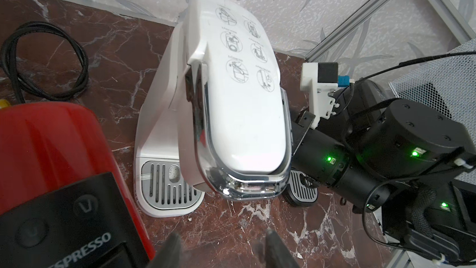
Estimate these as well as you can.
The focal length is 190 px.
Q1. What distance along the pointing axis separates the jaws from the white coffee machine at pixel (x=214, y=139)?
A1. Roughly 61 millimeters.

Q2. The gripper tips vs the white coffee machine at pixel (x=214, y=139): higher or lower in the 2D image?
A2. Lower.

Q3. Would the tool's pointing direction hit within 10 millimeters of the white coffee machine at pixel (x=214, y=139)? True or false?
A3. false

